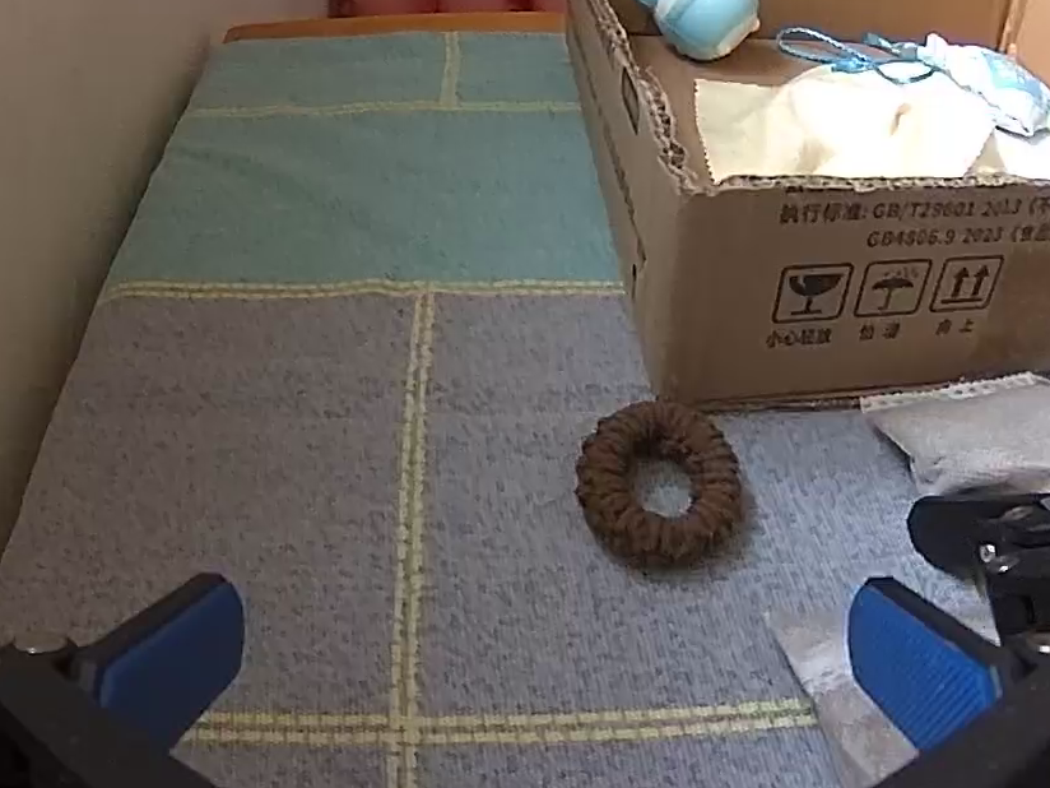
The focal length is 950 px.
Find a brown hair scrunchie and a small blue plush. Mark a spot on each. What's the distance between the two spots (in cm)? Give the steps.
Brown hair scrunchie: at (673, 432), depth: about 24.8 cm
Small blue plush: at (701, 1), depth: about 39.0 cm
Difference across the image: about 17.8 cm
Depth difference = 39.0 - 24.8 = 14.2 cm
Distance = sqrt(difference across the image^2 + depth difference^2) = sqrt(17.8^2 + 14.2^2) = 22.8 cm
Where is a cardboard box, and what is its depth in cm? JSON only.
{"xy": [765, 290], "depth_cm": 24.1}
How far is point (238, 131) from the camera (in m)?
0.387
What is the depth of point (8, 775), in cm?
8.0
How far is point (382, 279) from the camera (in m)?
0.314
